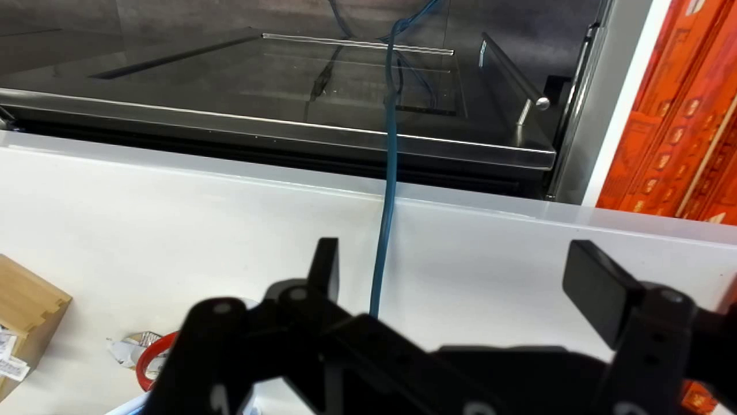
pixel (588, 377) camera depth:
9 centimeters
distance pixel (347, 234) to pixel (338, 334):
30 centimeters
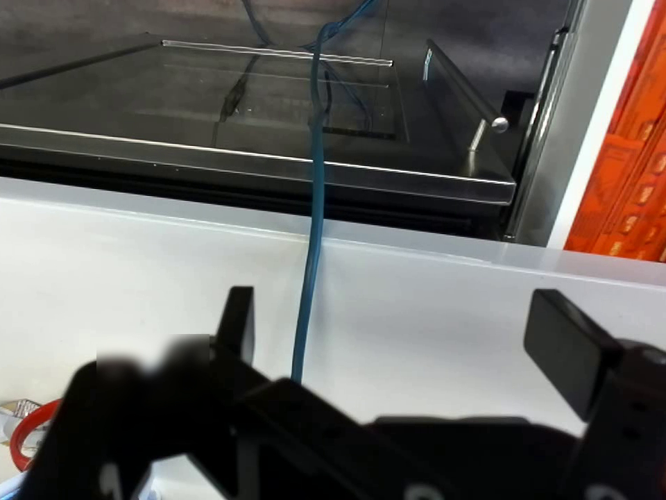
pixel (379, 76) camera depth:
67 centimeters
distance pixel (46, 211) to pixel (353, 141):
26 centimeters
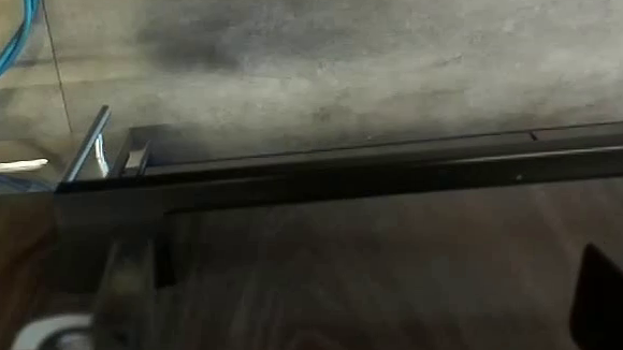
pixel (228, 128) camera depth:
100 centimeters
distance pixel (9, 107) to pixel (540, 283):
88 centimeters
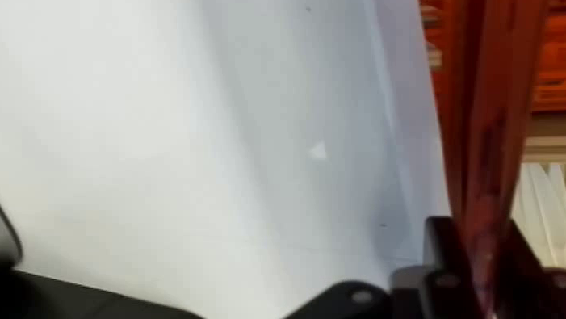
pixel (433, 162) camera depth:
27 centimeters
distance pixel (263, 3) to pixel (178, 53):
6 centimeters
